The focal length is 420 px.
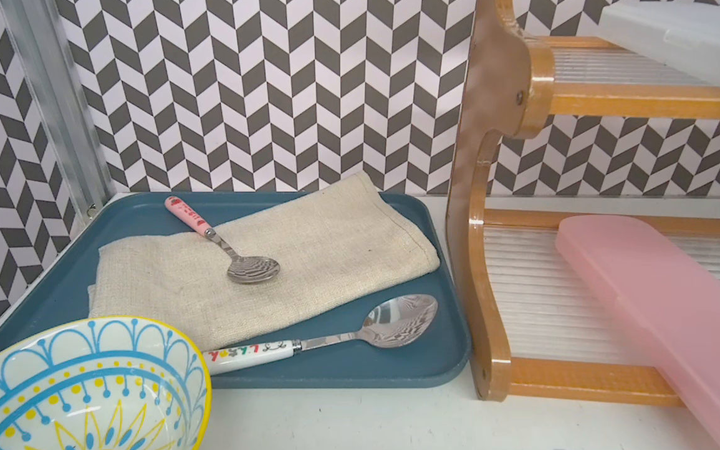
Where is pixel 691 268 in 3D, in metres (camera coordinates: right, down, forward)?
(0.245, 0.030, 0.336)

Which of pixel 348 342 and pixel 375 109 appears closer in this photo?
pixel 348 342

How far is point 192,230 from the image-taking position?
16.00 inches

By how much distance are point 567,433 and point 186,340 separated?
214 mm

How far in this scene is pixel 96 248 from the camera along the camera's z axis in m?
0.386

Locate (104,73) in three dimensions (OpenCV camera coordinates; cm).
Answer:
(-27.6, -15.2, 42.9)

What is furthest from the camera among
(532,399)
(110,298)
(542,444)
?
(110,298)

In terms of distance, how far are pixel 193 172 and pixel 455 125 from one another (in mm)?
307

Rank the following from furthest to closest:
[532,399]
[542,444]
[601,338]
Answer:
[601,338]
[532,399]
[542,444]

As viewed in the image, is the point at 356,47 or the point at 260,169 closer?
the point at 356,47

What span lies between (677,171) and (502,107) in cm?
38.8

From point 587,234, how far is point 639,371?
13.9 cm

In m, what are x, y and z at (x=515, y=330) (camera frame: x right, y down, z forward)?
(0.103, 0.066, 0.292)

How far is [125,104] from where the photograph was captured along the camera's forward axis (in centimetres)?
44.6

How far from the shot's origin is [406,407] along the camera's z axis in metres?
0.251

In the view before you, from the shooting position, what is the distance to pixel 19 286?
36.8cm

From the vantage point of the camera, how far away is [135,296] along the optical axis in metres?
0.309

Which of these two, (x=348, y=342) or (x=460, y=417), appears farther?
(x=348, y=342)

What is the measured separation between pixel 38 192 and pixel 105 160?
0.292 feet

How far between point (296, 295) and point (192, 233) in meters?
0.143

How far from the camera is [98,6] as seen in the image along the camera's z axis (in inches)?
15.75

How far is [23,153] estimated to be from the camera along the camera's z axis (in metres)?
0.375

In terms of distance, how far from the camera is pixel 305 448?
227mm
